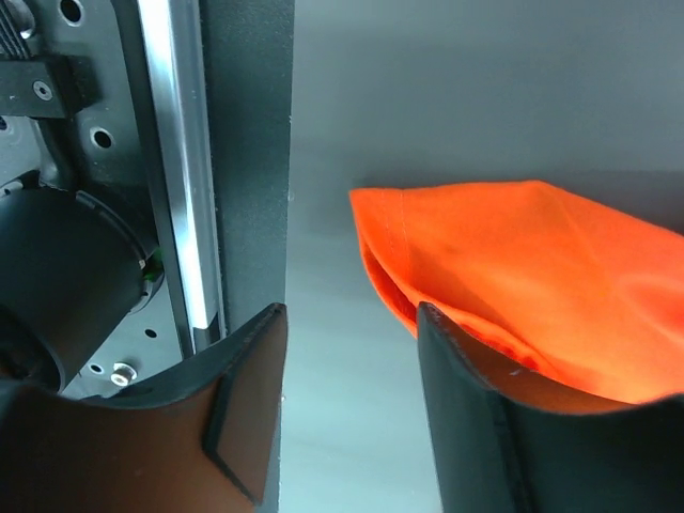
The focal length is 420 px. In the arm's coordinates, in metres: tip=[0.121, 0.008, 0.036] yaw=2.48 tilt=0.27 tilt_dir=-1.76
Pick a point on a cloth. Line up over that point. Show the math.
Cloth: pixel (559, 280)
Spot straight below the gripper: (359, 261)
Offset right in the image ≈ 0.075 m
Offset up in the image ≈ 0.004 m
Image right, in the arm's axes = (cos(yaw), sin(yaw)) = (cos(2.48), sin(2.48)) = (-0.789, 0.614)
Image up, in the arm's axes = (-sin(yaw), cos(yaw)) = (-0.614, -0.789)
Move = offset right · image right + offset up · image up = 0.075 · (-0.789, 0.614) + 0.004 · (-0.614, -0.789) = (-0.062, 0.043) m
Target = tip + move = (0.121, 0.008) + (-0.062, 0.043) = (0.059, 0.051) m
Length of the move = √((-0.062)² + 0.043²) = 0.075 m
Lined up before moving (within 0.02 m)? 0.075 ≥ 0.02, so no
